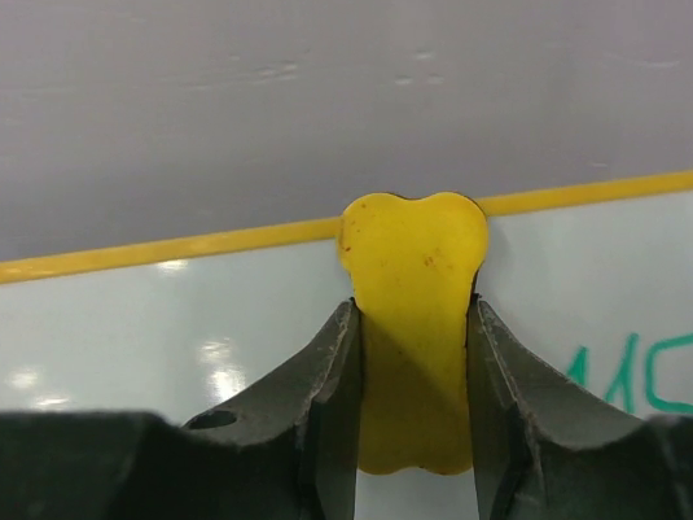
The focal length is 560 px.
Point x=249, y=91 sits 24 cm from the camera.
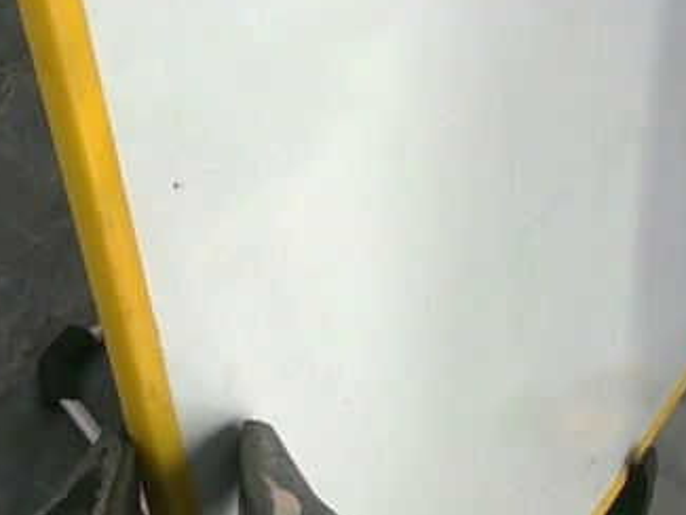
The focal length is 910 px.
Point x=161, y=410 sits 13 cm from the camera.
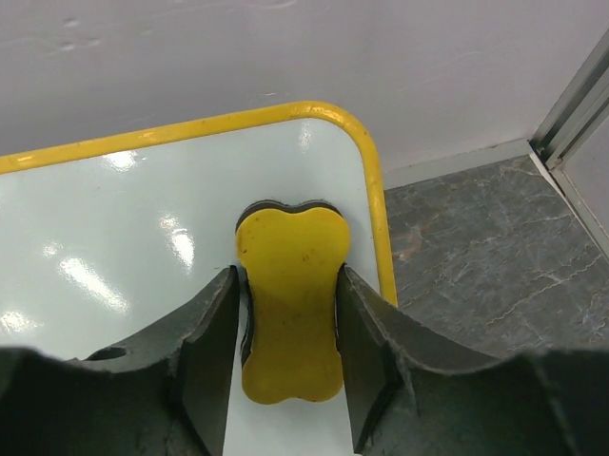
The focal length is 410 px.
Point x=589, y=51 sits 32 cm from the camera.
